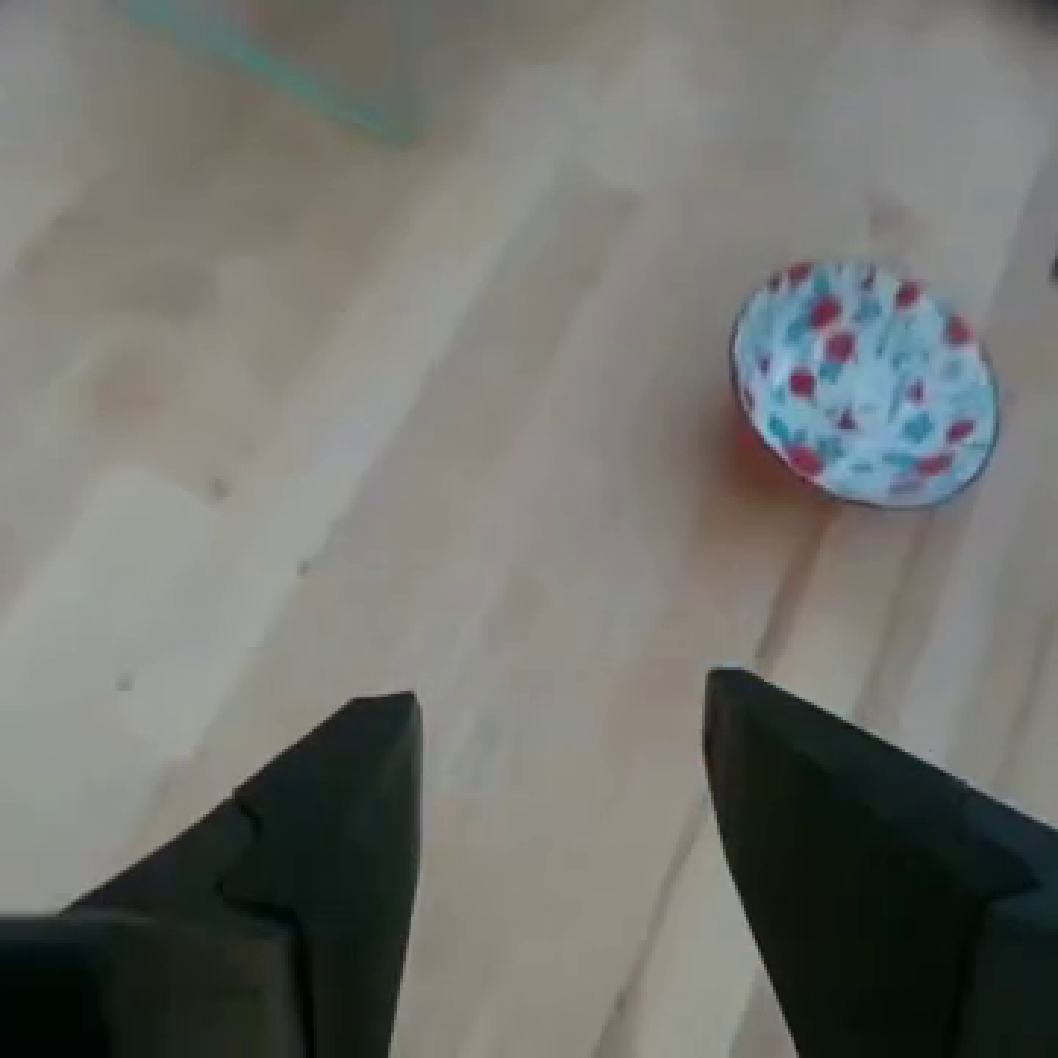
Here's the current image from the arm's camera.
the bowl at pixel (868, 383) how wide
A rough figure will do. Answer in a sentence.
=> Measured across, the bowl at pixel (868, 383) comes to 11 centimetres.
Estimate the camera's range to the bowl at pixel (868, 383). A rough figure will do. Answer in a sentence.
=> From the lens, the bowl at pixel (868, 383) is about 44 centimetres away.
